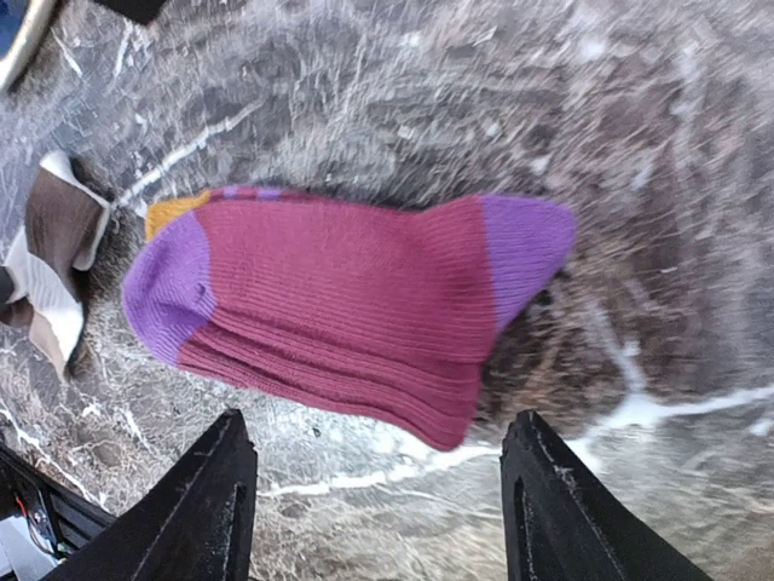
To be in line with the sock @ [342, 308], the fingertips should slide 1.3 centimeters to the left.
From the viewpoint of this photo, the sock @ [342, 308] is 13.9 centimeters away.
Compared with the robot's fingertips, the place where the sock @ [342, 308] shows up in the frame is higher.
